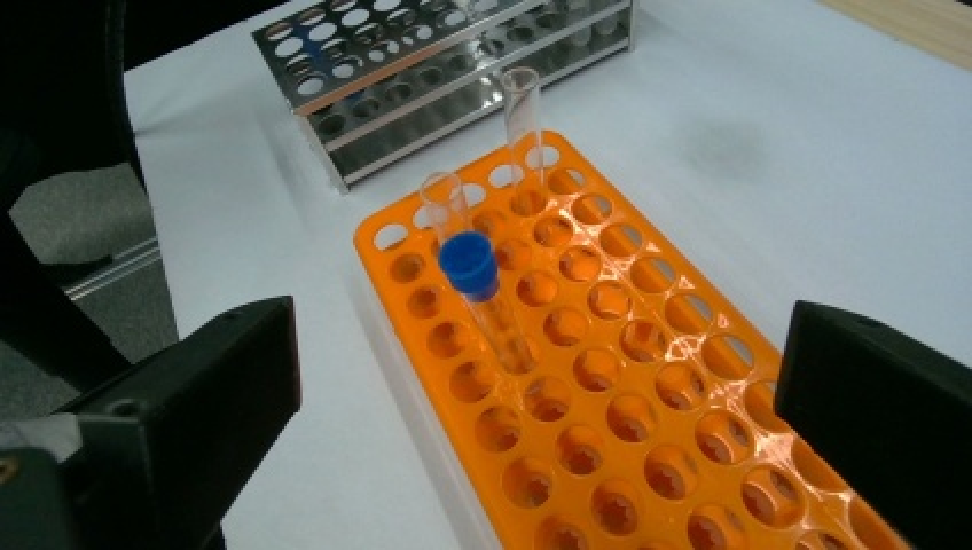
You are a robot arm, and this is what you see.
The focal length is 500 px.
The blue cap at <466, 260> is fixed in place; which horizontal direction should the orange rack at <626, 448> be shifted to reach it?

left

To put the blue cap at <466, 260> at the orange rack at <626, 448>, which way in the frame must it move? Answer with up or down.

down

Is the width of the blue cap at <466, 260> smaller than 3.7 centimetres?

yes

